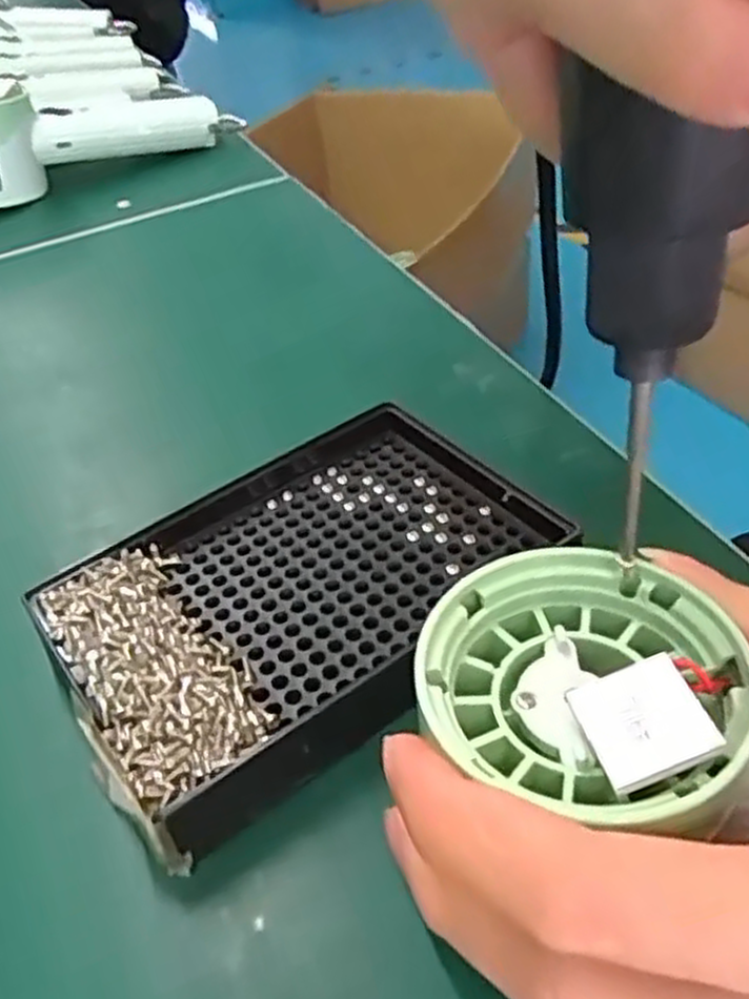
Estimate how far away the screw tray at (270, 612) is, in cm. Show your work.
Edges: (105, 793), (521, 489)
True size ≈ 15.2 cm
Apparent size = √((521 − 105)² + (793 − 489)²) = 515 px
Focal length ≈ 840 px
Distance from the camera = focal length × true size / apparent size = 840 × 15.2 / 515 = 24.8 cm
